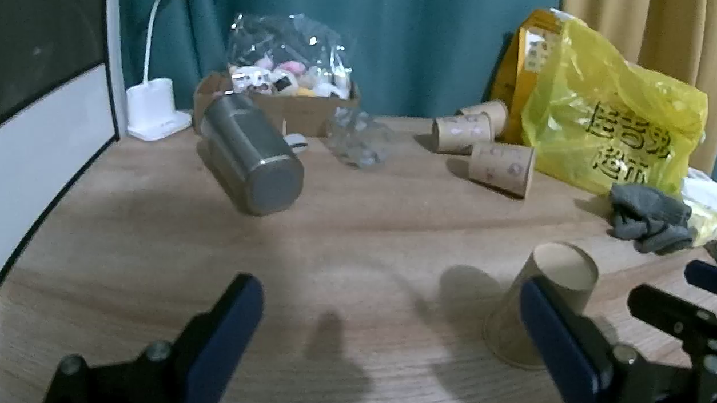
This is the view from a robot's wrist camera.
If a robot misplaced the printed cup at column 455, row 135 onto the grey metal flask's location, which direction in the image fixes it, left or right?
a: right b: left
a
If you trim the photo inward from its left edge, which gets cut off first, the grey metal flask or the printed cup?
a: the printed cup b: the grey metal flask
b
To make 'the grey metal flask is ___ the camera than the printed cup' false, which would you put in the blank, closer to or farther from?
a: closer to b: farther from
b
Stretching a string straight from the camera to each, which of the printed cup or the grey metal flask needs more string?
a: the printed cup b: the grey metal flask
a
